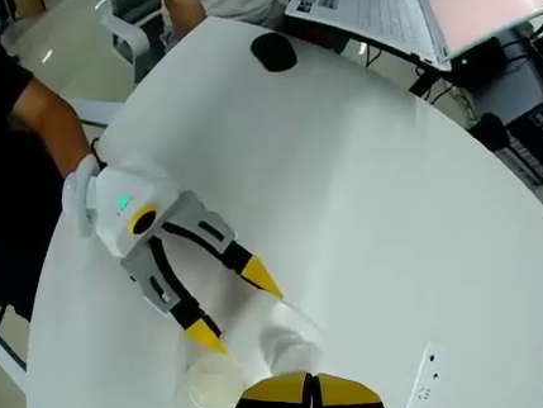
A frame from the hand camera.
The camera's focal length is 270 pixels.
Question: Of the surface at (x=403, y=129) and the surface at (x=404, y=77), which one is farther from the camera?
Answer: The surface at (x=404, y=77).

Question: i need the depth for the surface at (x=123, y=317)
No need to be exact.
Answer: Roughly 0.27 metres.

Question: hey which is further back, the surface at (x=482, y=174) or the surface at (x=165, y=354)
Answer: It's the surface at (x=482, y=174).

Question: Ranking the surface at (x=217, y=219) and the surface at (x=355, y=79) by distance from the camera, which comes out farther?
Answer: The surface at (x=355, y=79) is more distant.

